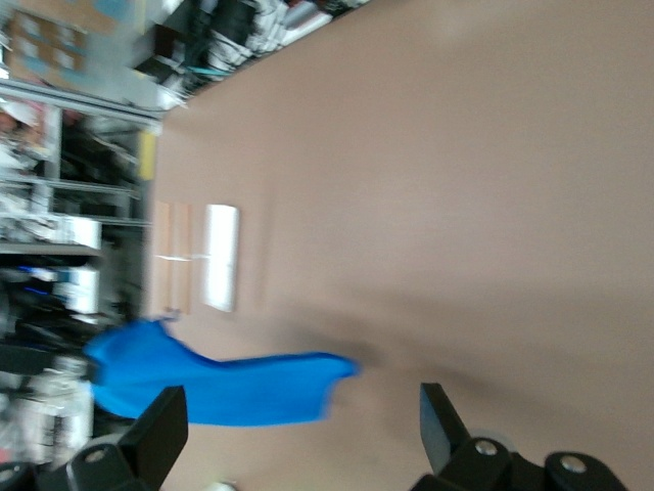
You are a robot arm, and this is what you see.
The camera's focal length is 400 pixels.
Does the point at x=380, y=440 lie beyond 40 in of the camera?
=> no
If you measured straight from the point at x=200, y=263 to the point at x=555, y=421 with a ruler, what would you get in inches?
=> 33.7 in
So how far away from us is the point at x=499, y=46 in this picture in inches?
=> 17.4 in
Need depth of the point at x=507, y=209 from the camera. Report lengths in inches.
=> 16.9 in
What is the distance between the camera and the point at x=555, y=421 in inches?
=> 15.3 in
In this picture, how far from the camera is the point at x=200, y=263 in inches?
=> 40.4 in
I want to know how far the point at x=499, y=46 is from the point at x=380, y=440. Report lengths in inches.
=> 20.7 in
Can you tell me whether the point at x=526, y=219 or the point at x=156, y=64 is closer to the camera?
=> the point at x=526, y=219
